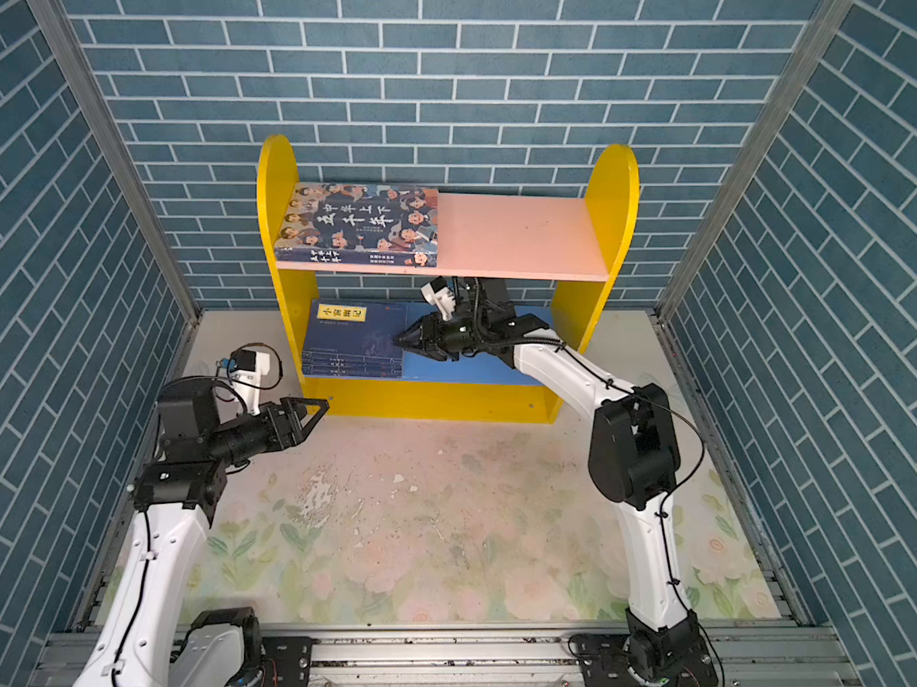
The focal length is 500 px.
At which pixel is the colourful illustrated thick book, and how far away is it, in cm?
(338, 223), 75.7 cm
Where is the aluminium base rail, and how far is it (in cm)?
(319, 679), 74.1 cm
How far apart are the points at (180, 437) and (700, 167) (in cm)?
105.7
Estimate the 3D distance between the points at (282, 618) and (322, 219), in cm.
63.8
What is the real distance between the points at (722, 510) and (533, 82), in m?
0.848
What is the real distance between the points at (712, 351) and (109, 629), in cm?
117.3
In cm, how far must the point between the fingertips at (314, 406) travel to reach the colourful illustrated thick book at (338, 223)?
28.1
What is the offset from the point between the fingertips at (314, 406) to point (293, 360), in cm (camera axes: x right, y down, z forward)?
-6.8, -7.0, 15.3
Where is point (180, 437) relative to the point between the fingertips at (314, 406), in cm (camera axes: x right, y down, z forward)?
-12.2, 1.8, -17.9
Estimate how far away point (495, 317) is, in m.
0.796
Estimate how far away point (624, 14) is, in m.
0.792
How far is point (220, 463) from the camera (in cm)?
59.6
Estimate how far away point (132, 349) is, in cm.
102.1
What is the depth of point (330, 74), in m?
0.857
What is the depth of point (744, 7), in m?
0.786
